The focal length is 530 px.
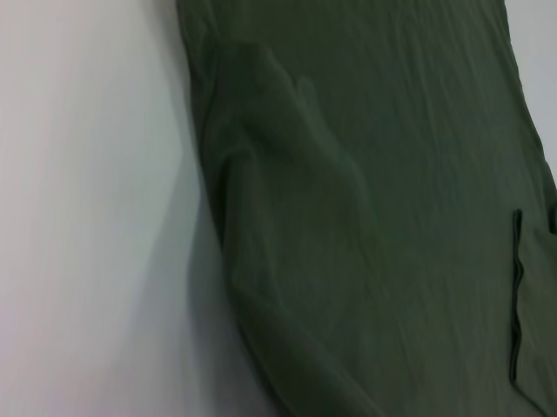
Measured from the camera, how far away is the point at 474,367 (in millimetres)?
349

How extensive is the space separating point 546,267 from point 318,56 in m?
0.31

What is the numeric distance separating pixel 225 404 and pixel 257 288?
46 millimetres

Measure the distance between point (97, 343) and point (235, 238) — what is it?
0.229 feet

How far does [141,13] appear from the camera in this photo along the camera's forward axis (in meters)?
0.23

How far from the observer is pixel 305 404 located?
0.22 m

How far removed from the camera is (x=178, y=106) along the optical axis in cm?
23.4

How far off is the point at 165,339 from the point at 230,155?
0.279 feet

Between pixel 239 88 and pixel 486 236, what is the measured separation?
10.58 inches

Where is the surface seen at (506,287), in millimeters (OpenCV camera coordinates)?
(184, 61, 421)

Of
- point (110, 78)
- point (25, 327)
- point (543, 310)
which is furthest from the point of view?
point (543, 310)

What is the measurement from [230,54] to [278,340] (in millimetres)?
131

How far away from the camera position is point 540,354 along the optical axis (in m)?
0.43

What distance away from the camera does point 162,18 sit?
0.796 feet

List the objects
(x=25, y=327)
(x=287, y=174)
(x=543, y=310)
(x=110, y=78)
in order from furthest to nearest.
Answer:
(x=543, y=310)
(x=287, y=174)
(x=110, y=78)
(x=25, y=327)

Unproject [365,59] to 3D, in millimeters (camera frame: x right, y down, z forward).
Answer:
(64, -105, 368)

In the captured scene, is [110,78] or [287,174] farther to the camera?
[287,174]

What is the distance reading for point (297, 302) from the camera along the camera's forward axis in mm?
242

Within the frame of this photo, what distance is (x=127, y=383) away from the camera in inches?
7.09

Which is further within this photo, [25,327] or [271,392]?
[271,392]

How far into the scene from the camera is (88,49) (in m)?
0.21

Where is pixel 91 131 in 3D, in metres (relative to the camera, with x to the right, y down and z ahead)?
(-0.067, -0.030, 0.199)

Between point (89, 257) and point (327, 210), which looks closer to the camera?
point (89, 257)
